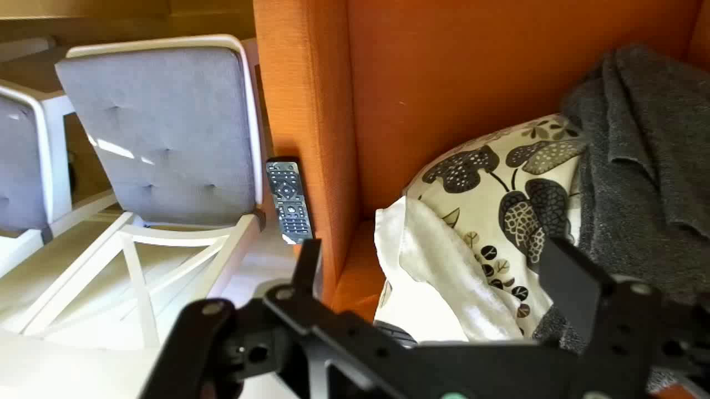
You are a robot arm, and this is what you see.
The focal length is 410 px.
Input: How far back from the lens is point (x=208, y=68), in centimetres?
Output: about 80.2 cm
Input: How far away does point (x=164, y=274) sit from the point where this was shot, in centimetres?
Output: about 92.3 cm
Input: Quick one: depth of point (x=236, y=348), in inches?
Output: about 4.3 in
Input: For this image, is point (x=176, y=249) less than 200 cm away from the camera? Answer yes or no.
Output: yes
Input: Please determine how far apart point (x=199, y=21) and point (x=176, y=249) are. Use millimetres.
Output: about 770 mm
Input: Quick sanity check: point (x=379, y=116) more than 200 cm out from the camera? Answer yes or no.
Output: no
